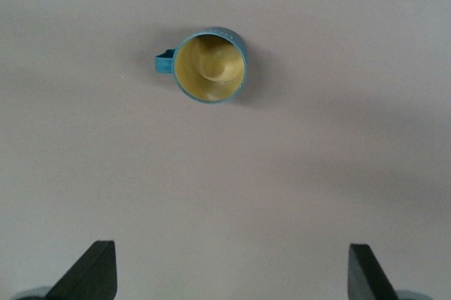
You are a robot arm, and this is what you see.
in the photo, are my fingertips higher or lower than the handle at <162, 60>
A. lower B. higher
A
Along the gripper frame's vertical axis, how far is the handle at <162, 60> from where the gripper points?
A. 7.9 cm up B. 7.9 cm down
A
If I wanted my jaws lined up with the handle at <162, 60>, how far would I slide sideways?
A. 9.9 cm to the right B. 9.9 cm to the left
B
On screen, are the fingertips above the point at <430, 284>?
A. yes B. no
A
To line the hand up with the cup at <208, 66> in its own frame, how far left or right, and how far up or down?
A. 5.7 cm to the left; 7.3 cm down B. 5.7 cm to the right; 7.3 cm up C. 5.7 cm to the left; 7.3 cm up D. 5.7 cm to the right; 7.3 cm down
C
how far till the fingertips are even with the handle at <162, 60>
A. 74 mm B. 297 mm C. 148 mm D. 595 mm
B
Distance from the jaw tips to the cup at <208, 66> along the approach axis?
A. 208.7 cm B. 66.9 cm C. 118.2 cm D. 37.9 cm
D
